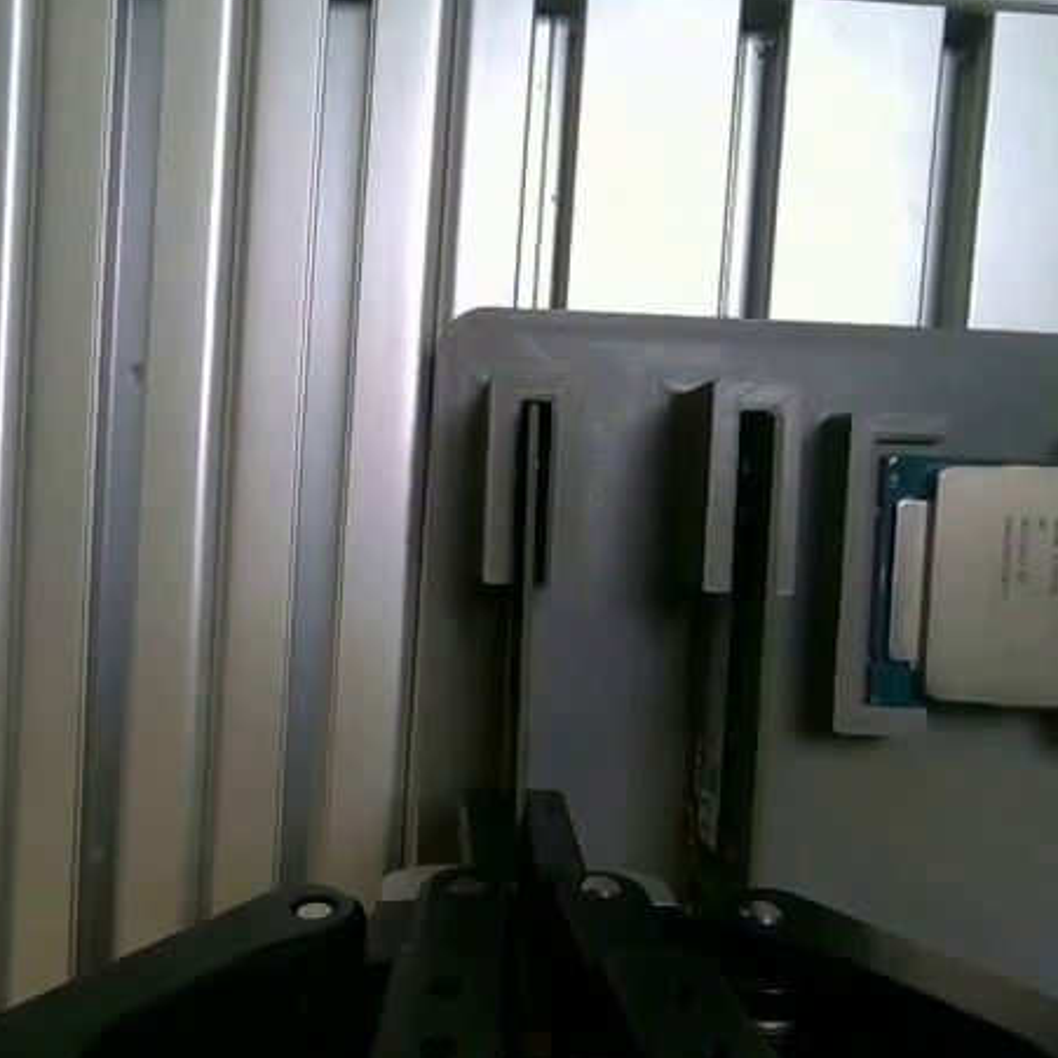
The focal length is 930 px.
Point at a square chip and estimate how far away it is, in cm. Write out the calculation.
Position in the image: (1019, 573)
Edges: (1015, 707), (1026, 466)
Span in pixels = √((1026 − 1015)² + (707 − 466)²) = 241 px
True span ≈ 4.2 cm
Depth = focal length × true span ÷ span in pixels = 930 × 4.2 ÷ 241 = 16.2 cm
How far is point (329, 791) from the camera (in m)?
0.18
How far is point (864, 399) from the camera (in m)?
0.17
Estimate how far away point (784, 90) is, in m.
0.18
